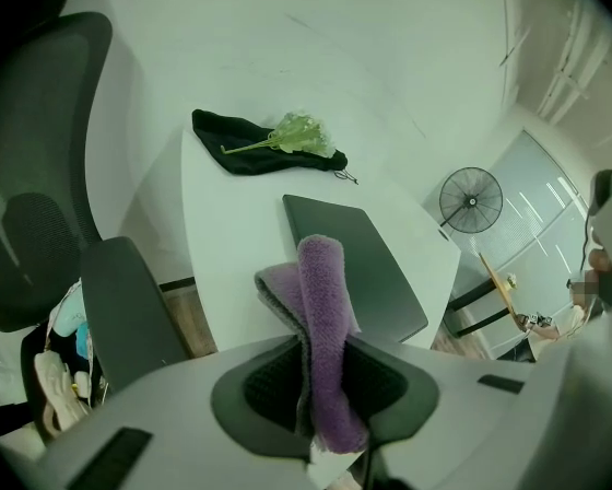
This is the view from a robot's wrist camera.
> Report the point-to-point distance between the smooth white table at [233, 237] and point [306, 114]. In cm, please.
38.2 cm
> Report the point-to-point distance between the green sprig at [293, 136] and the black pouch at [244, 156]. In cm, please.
13.6 cm
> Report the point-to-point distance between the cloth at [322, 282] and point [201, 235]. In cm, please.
13.2 cm
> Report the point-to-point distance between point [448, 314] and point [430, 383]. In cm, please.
257.0 cm
